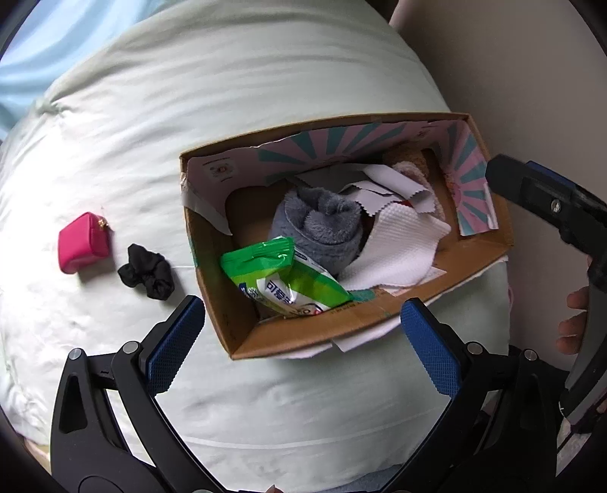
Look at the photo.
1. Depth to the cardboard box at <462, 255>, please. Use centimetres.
~20.8 centimetres
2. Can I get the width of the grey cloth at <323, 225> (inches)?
~3.1 inches
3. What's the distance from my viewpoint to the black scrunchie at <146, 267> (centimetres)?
~21.0 centimetres
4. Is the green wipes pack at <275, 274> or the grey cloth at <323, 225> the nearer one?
The green wipes pack
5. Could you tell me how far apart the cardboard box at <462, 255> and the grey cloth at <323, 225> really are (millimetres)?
~164 millimetres
